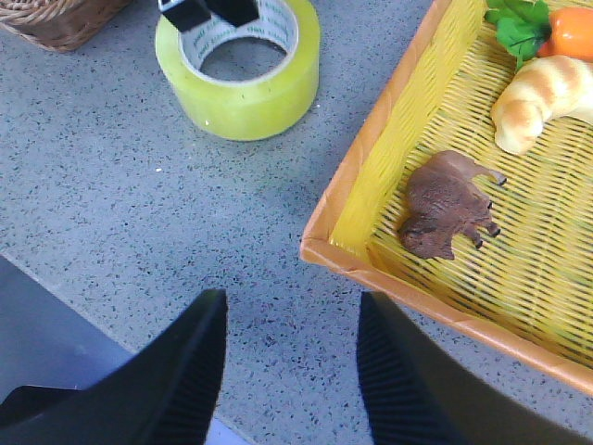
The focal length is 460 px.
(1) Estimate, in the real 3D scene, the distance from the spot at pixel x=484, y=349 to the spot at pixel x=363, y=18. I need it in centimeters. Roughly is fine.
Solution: ~29 centimeters
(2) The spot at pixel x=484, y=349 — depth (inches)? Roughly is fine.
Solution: ~11 inches
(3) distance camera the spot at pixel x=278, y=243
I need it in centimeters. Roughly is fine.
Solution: ~31 centimeters
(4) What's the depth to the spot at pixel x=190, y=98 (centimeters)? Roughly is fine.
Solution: ~31 centimeters
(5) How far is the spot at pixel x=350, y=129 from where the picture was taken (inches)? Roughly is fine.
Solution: ~14 inches
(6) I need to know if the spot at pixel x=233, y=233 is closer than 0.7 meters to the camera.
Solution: Yes
